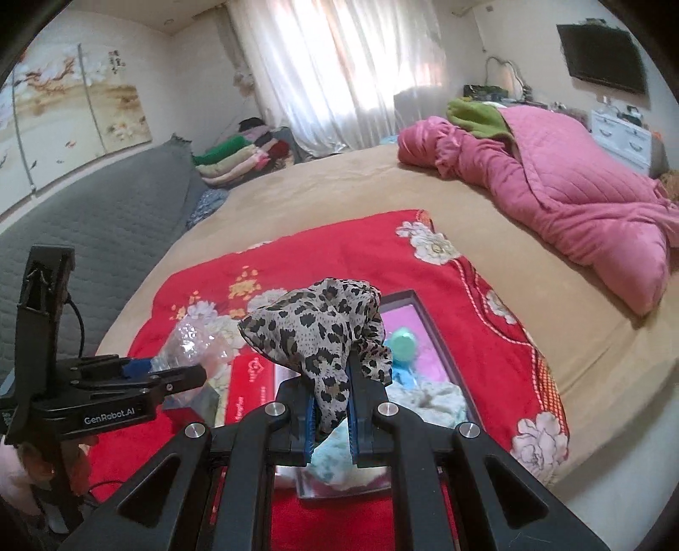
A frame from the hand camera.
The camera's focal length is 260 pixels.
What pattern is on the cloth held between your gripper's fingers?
It has dark leopard-like spots on a pale background.
Estimate how far from the lens the spot at (544, 205) is. I need it in centimetres.
45.1cm
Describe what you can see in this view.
A black gripper holds a crumpled animal-print cloth over a tray of items in a bedroom. The tray sits on a red floral cloth spread over a big beige bed, with a pink quilt and a stack of folded fabrics further back. Behind the bed are a bright curtained window, a dark wall-mounted screen and a white chest of drawers.
checking depth order, the leopard-print cloth @ (323, 326) or the spot at (433, 121) nearer the camera?
the leopard-print cloth @ (323, 326)
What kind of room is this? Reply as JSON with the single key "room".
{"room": "bedroom"}
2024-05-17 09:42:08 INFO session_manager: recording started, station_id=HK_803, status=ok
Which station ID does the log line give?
HK_803
For this image, determine the depth of the spot at (469, 96). I need it in centimetres.
214.2cm
How do the spot at (284, 458) and the spot at (419, 279) compare, which is closer to the camera?
the spot at (284, 458)
